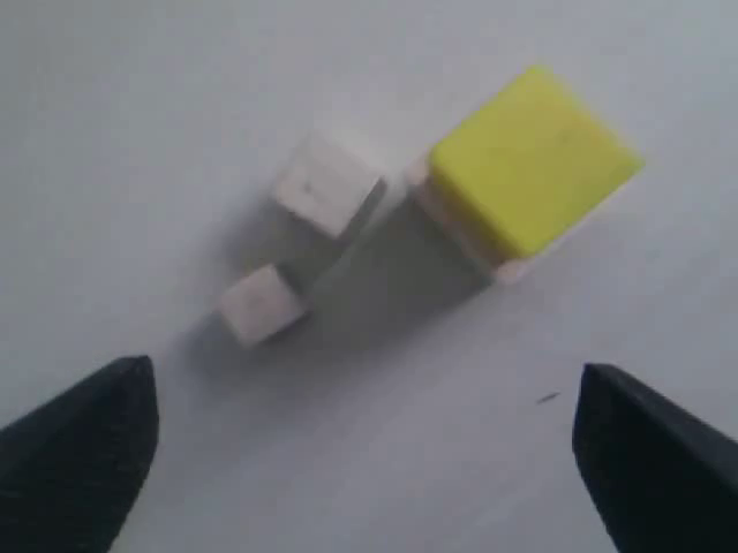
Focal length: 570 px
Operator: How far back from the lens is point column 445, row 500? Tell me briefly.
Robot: Close to 356 mm.
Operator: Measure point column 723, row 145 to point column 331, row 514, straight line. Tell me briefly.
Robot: About 332 mm apart.
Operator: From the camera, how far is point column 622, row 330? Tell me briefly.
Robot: 345 mm from the camera.
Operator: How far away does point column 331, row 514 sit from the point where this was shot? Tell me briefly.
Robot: It's about 367 mm away.
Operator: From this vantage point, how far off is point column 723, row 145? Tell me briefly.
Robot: Estimated at 343 mm.
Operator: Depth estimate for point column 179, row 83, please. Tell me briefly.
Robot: 394 mm, roughly.
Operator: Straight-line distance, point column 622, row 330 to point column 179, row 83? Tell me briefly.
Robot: 331 mm
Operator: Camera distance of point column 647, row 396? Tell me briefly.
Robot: It's roughly 102 mm from the lens.
